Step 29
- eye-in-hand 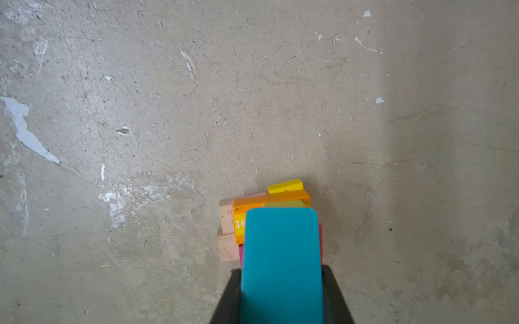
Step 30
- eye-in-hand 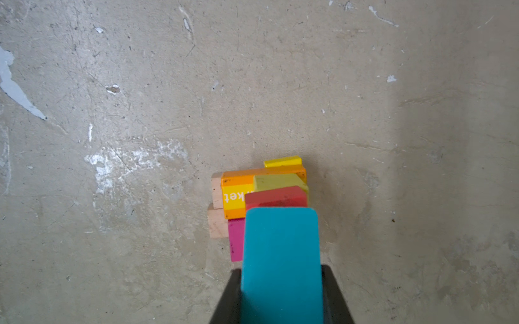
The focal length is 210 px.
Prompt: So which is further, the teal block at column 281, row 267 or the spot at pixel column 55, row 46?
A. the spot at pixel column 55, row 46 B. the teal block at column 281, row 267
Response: A

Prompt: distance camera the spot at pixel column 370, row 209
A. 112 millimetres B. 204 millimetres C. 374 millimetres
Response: B

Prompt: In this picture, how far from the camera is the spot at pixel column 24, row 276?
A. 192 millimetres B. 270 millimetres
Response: A

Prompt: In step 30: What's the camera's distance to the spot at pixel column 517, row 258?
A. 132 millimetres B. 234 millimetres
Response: B

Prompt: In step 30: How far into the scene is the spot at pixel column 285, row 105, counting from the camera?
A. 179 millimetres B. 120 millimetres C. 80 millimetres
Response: A

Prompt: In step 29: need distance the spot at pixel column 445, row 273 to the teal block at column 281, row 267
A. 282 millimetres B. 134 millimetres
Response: A

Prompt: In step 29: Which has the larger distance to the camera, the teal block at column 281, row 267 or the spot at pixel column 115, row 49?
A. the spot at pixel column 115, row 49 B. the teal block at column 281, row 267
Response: A

